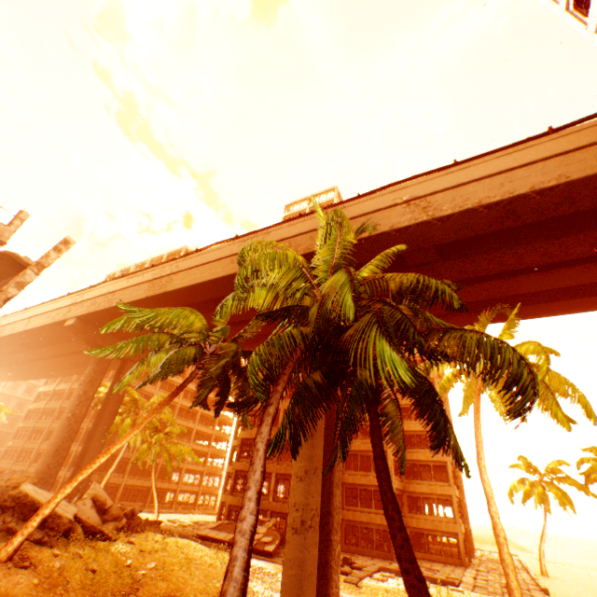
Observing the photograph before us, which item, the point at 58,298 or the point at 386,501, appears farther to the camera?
the point at 58,298

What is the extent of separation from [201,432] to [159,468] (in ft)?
31.3

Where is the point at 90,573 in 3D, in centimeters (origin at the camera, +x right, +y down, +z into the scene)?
(-833, 1098, 1193)

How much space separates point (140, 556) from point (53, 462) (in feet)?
53.5

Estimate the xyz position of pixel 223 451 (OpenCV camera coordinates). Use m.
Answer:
(-14.46, 29.38, 57.50)

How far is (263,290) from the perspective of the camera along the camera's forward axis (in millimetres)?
9969

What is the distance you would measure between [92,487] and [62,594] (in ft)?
33.9

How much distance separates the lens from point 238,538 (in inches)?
186

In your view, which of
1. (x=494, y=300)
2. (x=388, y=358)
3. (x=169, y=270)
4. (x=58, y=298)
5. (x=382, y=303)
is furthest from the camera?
(x=58, y=298)

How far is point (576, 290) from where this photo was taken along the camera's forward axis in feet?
61.6

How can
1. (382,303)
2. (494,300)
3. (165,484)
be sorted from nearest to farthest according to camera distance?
(382,303)
(494,300)
(165,484)

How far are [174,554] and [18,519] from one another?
25.1 ft

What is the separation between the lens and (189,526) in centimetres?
3111

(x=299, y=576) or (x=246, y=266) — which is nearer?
(x=246, y=266)

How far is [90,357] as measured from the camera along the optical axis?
37.8 metres

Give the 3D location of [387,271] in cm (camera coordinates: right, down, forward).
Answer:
(556, -166, 1864)

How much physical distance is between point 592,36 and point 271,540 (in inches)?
1345

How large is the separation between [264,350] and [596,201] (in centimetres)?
1594

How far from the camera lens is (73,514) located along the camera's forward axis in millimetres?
13484

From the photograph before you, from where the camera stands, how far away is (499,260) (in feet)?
54.4

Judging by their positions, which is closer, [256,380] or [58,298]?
[256,380]

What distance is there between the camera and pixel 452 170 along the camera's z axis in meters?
15.3

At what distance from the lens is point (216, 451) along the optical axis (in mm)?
55875
